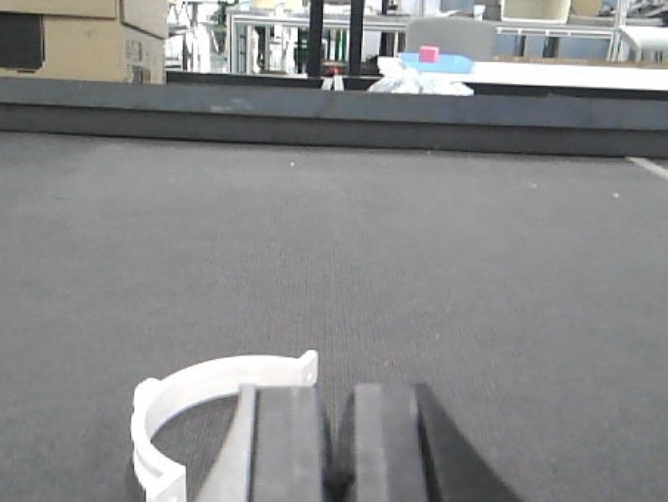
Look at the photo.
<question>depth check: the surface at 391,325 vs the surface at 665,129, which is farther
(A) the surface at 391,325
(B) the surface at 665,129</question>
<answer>B</answer>
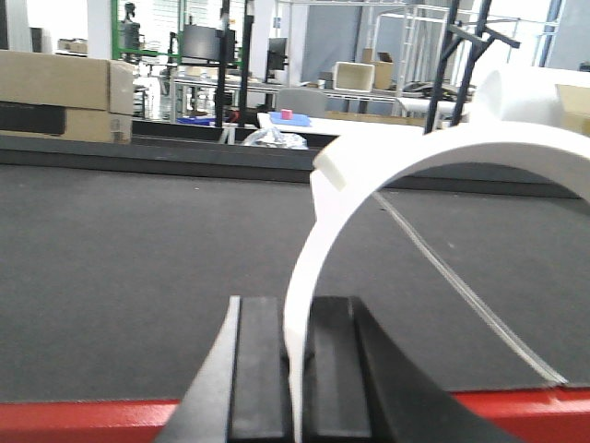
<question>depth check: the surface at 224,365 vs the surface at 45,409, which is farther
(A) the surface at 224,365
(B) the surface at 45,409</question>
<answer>B</answer>
